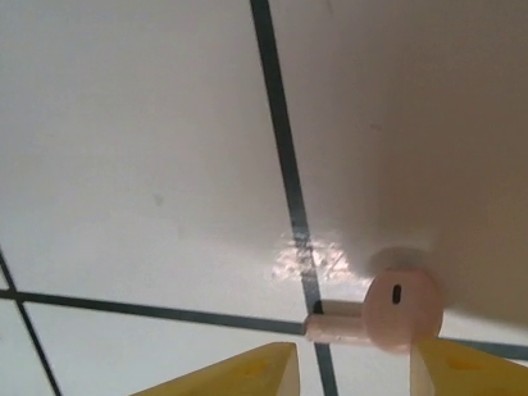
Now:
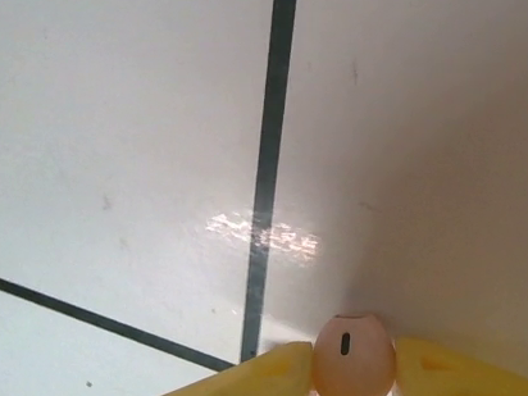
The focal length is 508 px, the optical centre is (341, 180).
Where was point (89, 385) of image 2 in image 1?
hidden
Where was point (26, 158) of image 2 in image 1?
[85, 180]
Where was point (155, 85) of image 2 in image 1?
[169, 80]
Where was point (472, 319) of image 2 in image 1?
[507, 219]
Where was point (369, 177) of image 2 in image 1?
[371, 105]
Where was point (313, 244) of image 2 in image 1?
[340, 186]
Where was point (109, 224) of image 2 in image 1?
[165, 221]
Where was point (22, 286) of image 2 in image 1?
[111, 300]
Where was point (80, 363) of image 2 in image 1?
[174, 360]
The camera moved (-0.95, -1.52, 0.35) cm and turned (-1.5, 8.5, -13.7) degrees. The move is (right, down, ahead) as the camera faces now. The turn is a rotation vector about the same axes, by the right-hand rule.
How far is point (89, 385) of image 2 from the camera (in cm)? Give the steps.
Same point in image 1: hidden, so can't triangulate
Depth by eye ≈ 13.0 cm
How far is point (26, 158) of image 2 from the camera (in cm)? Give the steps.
Same point in image 1: (85, 180)
Lens distortion: small
Corrected for the turn = (85, 180) rotated by (1.5, -8.5, 13.7) degrees = (-8, 90)
Shift in y = 90 - 158 = -68 px
Pixels from centre = 90 - 180 = -90 px
Depth = (focal length · move down - pixels from centre · move ahead) / shift = (508 · (-1.52) - (-90) · 0.35) / (-68) = (-772.16 - (-31.5)) / (-68) = -740.66 / (-68) = 10.9 cm
